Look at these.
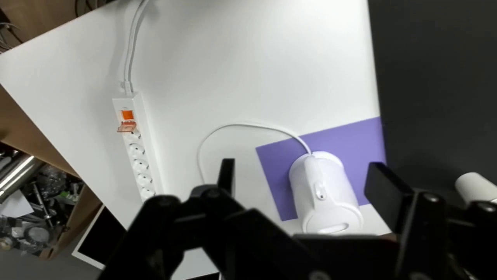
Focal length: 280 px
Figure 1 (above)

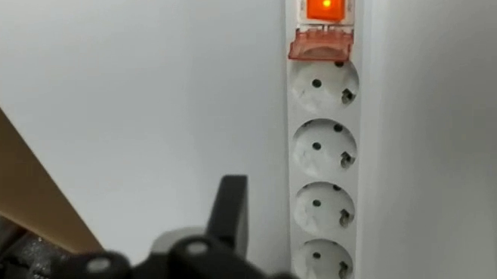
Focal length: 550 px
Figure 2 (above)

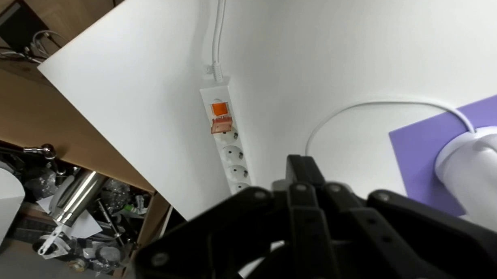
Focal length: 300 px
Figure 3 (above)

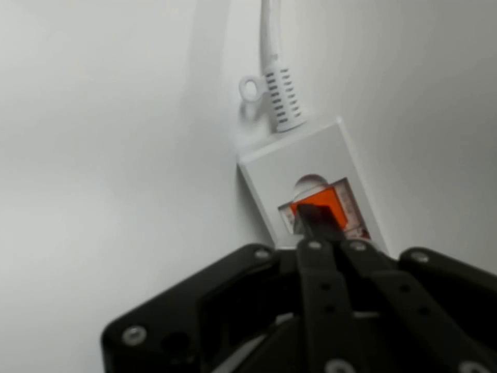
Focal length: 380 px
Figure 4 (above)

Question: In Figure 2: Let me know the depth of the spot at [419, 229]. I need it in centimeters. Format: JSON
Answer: {"estimate_cm": 39.3}

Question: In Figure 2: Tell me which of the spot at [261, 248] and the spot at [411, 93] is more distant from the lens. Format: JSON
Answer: {"estimate": "spot at [261, 248]"}

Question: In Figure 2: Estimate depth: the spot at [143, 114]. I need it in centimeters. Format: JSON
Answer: {"estimate_cm": 40.3}

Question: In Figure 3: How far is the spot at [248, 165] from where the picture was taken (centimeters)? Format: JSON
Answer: {"estimate_cm": 55.8}

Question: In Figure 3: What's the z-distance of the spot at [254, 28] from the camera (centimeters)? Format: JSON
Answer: {"estimate_cm": 44.9}

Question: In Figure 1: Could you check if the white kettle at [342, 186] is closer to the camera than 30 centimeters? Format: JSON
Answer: {"estimate": false}

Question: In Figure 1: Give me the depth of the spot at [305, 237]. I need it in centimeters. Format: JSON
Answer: {"estimate_cm": 9.6}

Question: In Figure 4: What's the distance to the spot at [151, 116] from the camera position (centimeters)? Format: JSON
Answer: {"estimate_cm": 19.6}

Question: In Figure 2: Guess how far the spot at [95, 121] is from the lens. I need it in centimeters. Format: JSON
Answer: {"estimate_cm": 41.4}

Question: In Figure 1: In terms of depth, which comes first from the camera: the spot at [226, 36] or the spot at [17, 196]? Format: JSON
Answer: {"estimate": "spot at [226, 36]"}

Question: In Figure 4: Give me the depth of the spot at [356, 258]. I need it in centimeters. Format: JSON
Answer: {"estimate_cm": 12.1}

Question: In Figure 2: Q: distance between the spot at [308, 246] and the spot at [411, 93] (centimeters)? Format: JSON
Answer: {"estimate_cm": 12.9}

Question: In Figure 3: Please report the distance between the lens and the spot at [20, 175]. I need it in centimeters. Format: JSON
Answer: {"estimate_cm": 92.4}

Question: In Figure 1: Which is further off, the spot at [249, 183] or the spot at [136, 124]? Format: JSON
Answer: {"estimate": "spot at [249, 183]"}

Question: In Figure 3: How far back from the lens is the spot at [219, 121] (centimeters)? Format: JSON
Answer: {"estimate_cm": 49.9}

